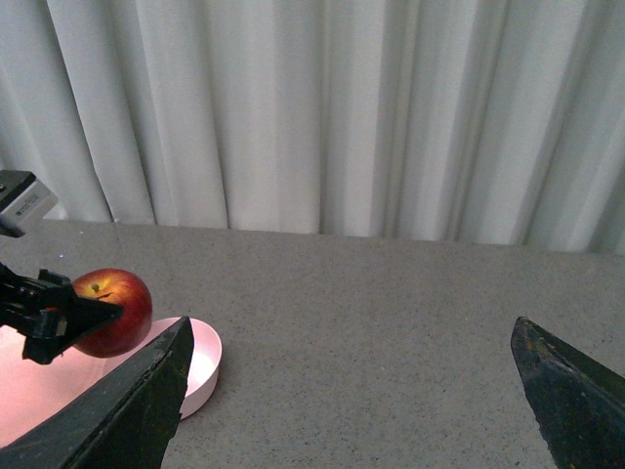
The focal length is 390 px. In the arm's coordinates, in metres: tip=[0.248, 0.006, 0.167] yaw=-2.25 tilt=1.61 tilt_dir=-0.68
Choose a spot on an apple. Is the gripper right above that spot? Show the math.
Apple: at (134, 309)
Spot straight below the gripper: below the picture
Error right in the picture ≈ -0.174 m
Error up in the picture ≈ 0.205 m
Picture right, in the arm's axes = (cos(yaw), sin(yaw)) = (cos(-2.25), sin(-2.25)) = (-0.628, -0.778)
Picture up, in the arm's axes = (-sin(yaw), cos(yaw)) = (0.778, -0.628)
Move = error right * picture right + error up * picture up = -0.174 * (-0.628, -0.778) + 0.205 * (0.778, -0.628) = (0.269, 0.007) m
Target = tip + move = (0.248, 0.006) + (0.269, 0.007) = (0.517, 0.013) m
Length of the move = sqrt(0.269^2 + 0.007^2) = 0.269 m
Lined up (within 0.02 m)? 0.269 >= 0.02, so no
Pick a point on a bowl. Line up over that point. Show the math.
Bowl: at (203, 361)
Spot straight below the gripper: below the picture
Error right in the picture ≈ -0.136 m
Error up in the picture ≈ 0.243 m
Picture right, in the arm's axes = (cos(yaw), sin(yaw)) = (cos(-2.25), sin(-2.25)) = (-0.628, -0.778)
Picture up, in the arm's axes = (-sin(yaw), cos(yaw)) = (0.778, -0.628)
Move = error right * picture right + error up * picture up = -0.136 * (-0.628, -0.778) + 0.243 * (0.778, -0.628) = (0.274, -0.047) m
Target = tip + move = (0.248, 0.006) + (0.274, -0.047) = (0.522, -0.041) m
Length of the move = sqrt(0.274^2 + (-0.047)^2) = 0.278 m
Already lined up (within 0.02 m)? 0.278 >= 0.02, so no
